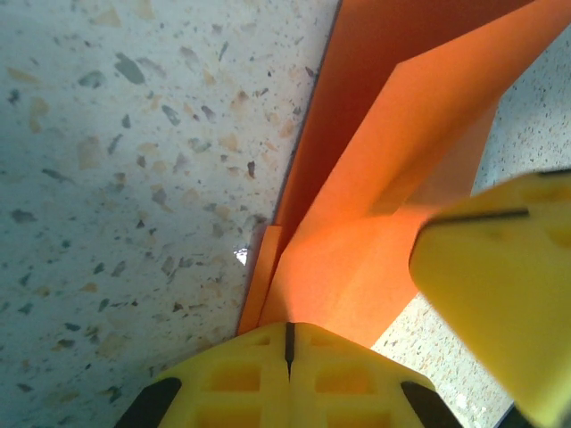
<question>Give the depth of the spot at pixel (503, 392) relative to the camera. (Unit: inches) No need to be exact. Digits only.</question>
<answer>11</answer>
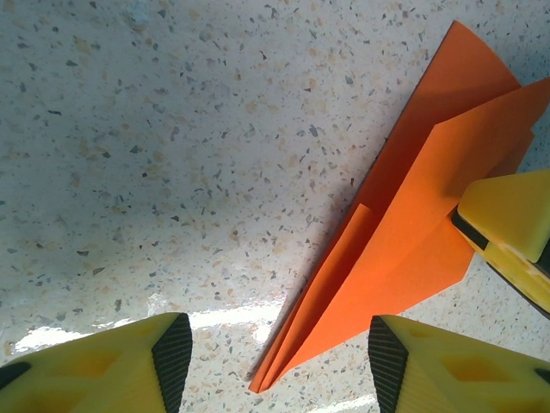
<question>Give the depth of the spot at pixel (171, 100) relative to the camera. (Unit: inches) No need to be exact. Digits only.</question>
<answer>4</answer>
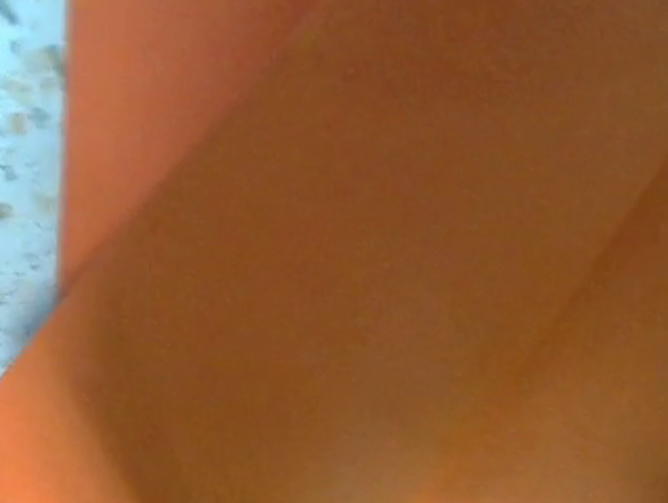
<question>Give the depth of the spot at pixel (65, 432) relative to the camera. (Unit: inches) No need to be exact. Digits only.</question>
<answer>4</answer>
